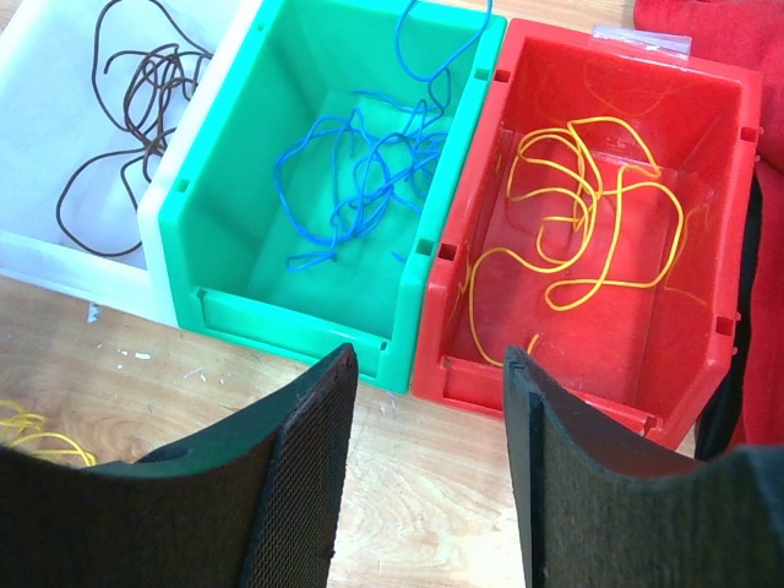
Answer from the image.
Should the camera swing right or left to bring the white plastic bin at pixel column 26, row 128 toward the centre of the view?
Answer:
Left
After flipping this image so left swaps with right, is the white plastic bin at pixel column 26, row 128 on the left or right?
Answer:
Right
